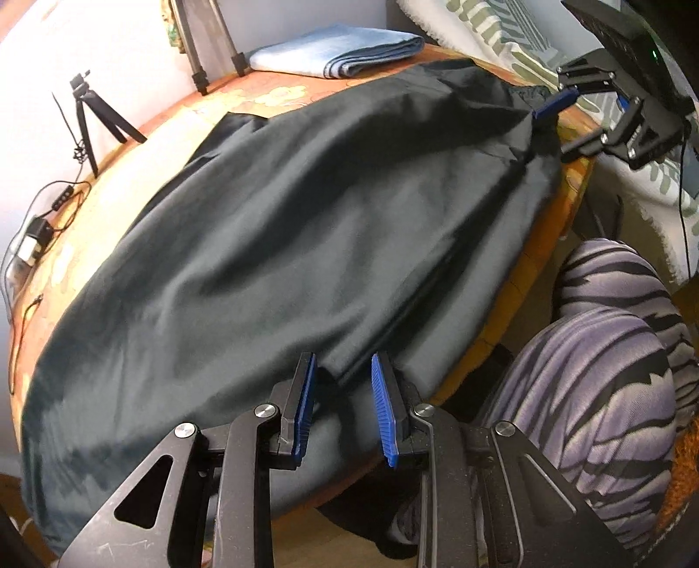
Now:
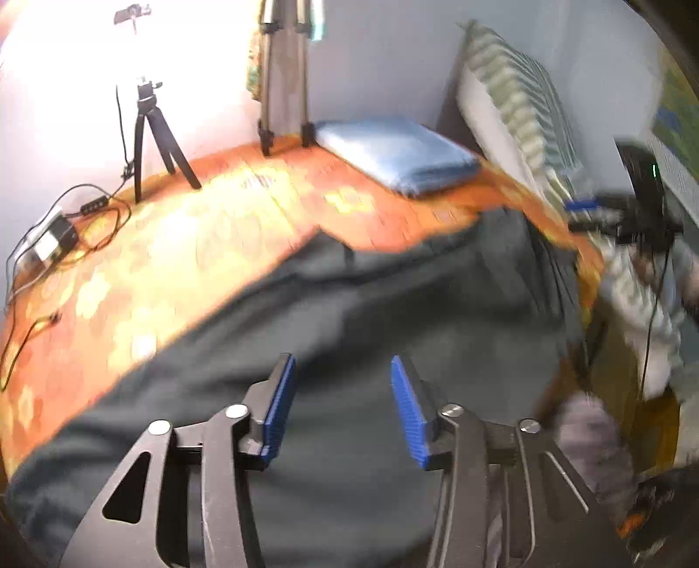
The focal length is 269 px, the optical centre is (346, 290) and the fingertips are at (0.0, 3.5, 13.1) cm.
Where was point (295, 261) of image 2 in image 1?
[208, 148]
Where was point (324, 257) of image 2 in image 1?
[234, 133]
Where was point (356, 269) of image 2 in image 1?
[264, 130]
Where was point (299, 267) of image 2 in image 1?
[212, 150]
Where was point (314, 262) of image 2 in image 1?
[225, 141]
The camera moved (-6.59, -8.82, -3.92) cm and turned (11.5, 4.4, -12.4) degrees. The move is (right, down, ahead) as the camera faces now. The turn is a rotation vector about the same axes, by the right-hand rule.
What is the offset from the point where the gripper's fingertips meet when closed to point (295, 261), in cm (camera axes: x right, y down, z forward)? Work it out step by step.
Same point in image 1: (208, 148)
Lens distortion: too large to triangulate
Depth ≈ 25.4 cm
Right of the camera = (x - centre x) · depth / focal length = (295 - 346) · 25.4 / 269 = -4.8 cm
Down from the camera = (y - centre y) · depth / focal length = (261 - 290) · 25.4 / 269 = -2.7 cm
Offset = (right, down, depth) - fingertips = (-4.8, -2.7, 25.4) - (0.0, 3.5, 13.1) = (-4.8, -6.2, 12.3) cm
Is that point where the fingertips would close? no
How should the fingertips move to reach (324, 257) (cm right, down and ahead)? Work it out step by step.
Same point in image 1: (234, 133)
Lens distortion: too large to triangulate
Depth ≈ 25.9 cm
Right of the camera = (x - centre x) · depth / focal length = (324 - 346) · 25.9 / 269 = -2.1 cm
Down from the camera = (y - centre y) · depth / focal length = (257 - 290) · 25.9 / 269 = -3.2 cm
Offset = (right, down, depth) - fingertips = (-2.1, -3.2, 25.9) - (0.0, 3.5, 13.1) = (-2.1, -6.7, 12.8) cm
Is that point where the fingertips would close? no
